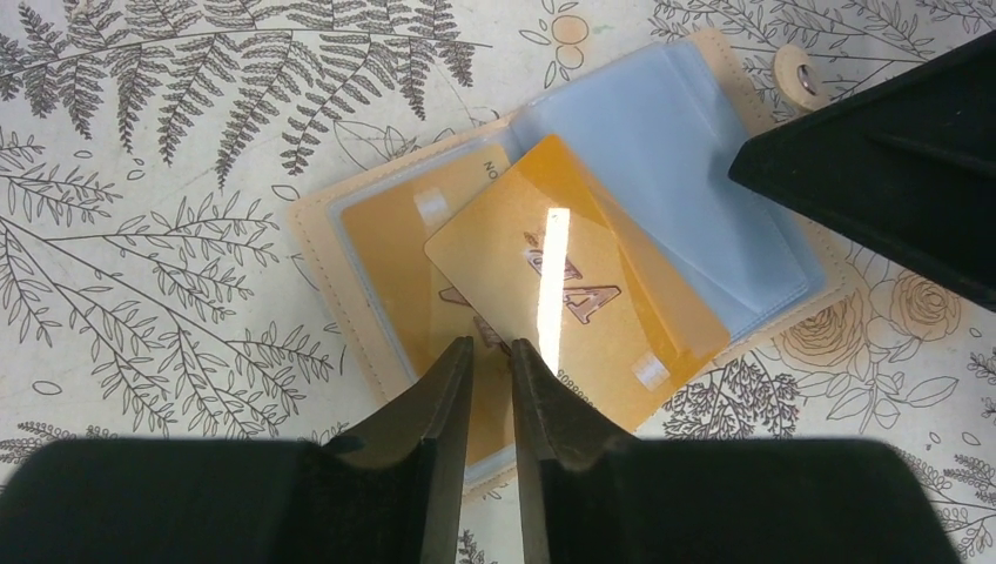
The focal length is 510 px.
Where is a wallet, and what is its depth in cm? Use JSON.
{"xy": [654, 118], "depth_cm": 16.6}
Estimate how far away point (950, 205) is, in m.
0.111
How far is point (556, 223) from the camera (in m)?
0.153
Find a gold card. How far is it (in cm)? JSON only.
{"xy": [544, 253], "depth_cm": 15.3}
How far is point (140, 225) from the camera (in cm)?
15.5
